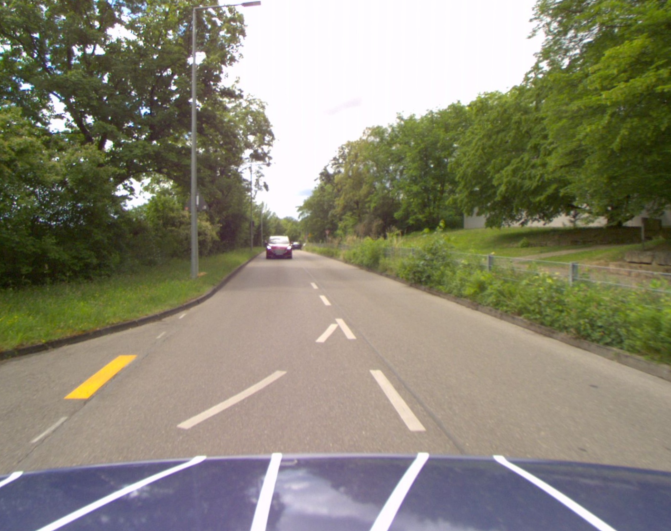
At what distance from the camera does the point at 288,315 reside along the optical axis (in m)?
8.97

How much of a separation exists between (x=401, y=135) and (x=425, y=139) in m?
7.19

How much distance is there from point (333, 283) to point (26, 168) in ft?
31.3

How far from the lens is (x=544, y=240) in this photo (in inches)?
1101

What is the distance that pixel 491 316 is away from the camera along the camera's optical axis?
8523mm

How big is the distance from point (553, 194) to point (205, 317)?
1862 centimetres

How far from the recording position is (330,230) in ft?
242

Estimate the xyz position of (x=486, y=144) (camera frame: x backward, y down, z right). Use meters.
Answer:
(-26.84, -7.28, 8.71)

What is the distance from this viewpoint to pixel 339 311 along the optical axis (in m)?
9.58

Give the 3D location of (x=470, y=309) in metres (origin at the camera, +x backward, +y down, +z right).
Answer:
(-9.29, 0.86, 2.62)

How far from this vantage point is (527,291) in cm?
806

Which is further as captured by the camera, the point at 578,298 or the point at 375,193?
the point at 375,193

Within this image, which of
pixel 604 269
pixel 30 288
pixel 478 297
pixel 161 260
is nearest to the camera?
pixel 478 297

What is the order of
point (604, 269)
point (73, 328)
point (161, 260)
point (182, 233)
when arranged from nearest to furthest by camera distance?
point (73, 328) → point (604, 269) → point (161, 260) → point (182, 233)

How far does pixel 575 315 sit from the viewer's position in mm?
6167

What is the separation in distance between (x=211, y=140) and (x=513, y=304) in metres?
17.5

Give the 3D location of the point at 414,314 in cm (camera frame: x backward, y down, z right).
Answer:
(-940, 99, 154)

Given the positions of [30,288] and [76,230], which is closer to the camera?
[30,288]

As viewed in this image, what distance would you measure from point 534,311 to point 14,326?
26.2 feet

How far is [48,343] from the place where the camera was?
5982 mm

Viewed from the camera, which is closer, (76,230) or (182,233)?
(76,230)

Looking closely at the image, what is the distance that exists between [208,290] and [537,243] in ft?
73.6

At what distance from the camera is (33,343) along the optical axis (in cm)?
589
